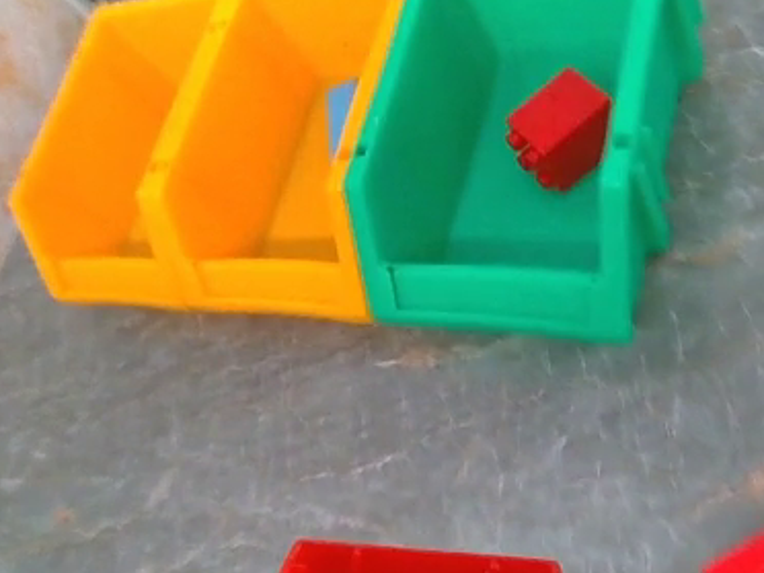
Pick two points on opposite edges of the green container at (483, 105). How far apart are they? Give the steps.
Actual size ≈ 13.0 cm
Edges: (375, 96), (672, 121)
Size in pixels = √((672 − 375)² + (121 − 96)²) = 298 px
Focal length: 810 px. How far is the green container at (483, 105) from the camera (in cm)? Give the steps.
Depth = focal length × actual size ÷ size in pixels = 810 × 13.0 ÷ 298 = 35.3 cm
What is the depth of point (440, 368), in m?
0.381
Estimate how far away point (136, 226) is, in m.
0.526
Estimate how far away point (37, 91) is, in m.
0.692
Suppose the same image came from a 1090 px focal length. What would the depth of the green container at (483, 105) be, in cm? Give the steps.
Depth = focal length × actual size ÷ size in pixels = 1090 × 13.0 ÷ 298 = 47.6 cm
